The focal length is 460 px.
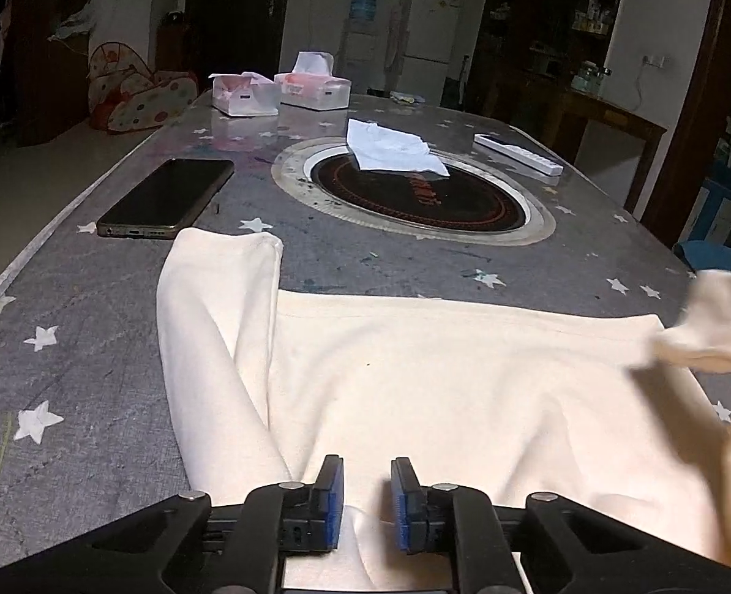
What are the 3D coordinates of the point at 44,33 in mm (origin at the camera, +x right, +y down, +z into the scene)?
(-2350, -2077, 2340)

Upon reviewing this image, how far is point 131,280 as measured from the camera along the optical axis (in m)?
0.265

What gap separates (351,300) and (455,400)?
8.9cm

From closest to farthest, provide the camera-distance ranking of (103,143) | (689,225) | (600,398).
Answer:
(600,398) → (689,225) → (103,143)

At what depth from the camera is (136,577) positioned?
0.177 feet

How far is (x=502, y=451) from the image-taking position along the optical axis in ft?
0.596

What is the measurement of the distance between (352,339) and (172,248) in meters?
0.137

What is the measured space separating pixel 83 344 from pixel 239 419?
11.9cm

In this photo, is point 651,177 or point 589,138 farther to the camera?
point 589,138

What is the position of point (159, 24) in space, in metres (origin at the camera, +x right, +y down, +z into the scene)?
(-1.813, -2.514, 3.259)

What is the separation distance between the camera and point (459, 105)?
4.378m

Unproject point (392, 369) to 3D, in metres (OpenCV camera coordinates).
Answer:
(0.013, 0.035, 0.220)

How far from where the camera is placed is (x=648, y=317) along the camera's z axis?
310mm

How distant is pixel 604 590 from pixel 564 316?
0.854 ft

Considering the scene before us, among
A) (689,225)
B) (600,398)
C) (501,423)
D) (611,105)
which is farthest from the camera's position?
(689,225)

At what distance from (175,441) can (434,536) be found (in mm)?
123

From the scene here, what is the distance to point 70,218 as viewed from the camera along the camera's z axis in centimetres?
33.3

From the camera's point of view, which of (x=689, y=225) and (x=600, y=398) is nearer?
(x=600, y=398)

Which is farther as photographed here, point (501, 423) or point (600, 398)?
point (600, 398)

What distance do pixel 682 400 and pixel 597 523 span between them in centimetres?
22.1

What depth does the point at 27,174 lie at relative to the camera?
2.159 metres

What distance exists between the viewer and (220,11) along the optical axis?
3.748 meters

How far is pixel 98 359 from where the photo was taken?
0.668 ft
